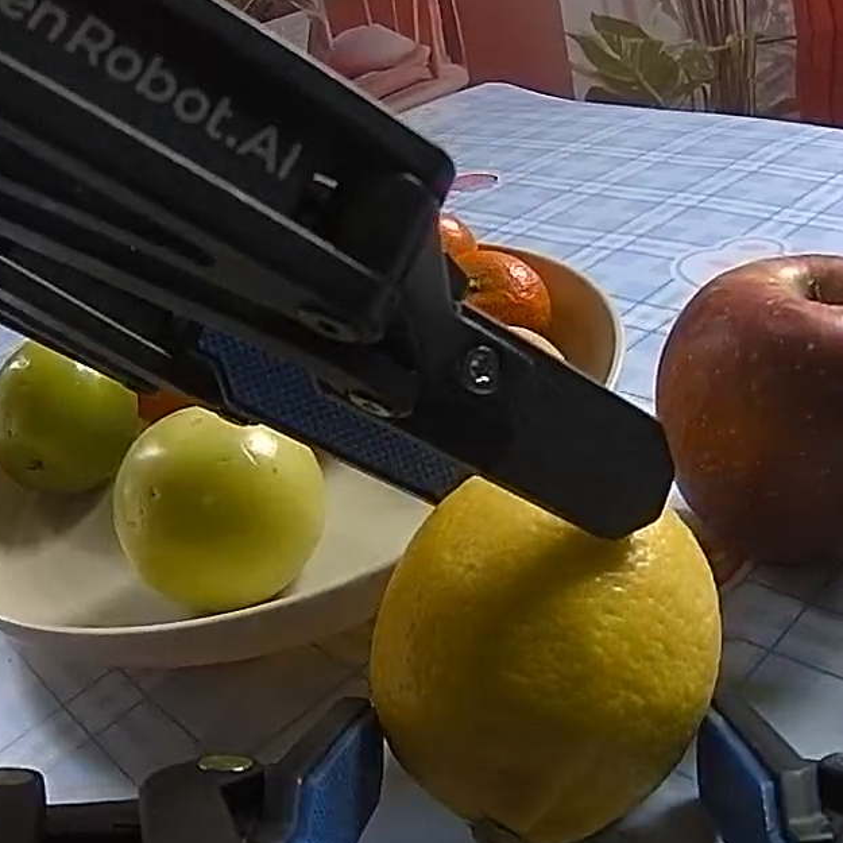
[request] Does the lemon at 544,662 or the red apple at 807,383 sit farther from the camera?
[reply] The red apple.
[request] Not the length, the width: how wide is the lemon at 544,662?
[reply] 44 millimetres.
